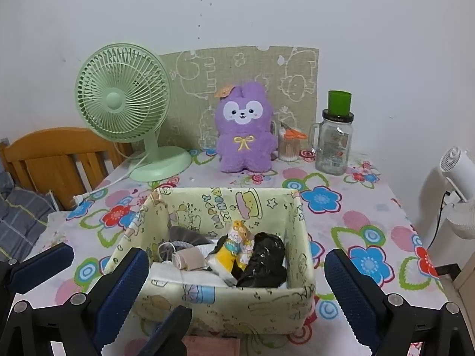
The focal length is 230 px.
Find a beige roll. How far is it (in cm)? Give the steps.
Pixel: (187, 258)
Endpoints: (172, 264), (204, 256)
Size in pixels = √((204 − 172)² + (264 − 256)²) = 33 px
Physical size ≈ 3.8 cm
Distance from the camera = focal length × physical size / size in pixels = 230 × 3.8 / 33 = 26.5 cm
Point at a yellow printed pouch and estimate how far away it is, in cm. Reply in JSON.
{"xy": [234, 243], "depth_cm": 26.9}
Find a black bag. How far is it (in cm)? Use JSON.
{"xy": [264, 260], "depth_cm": 25.6}
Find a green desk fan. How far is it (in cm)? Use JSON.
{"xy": [124, 99], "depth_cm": 37.5}
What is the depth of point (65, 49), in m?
0.505
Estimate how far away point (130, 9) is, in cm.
44.5
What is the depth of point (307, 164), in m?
0.541
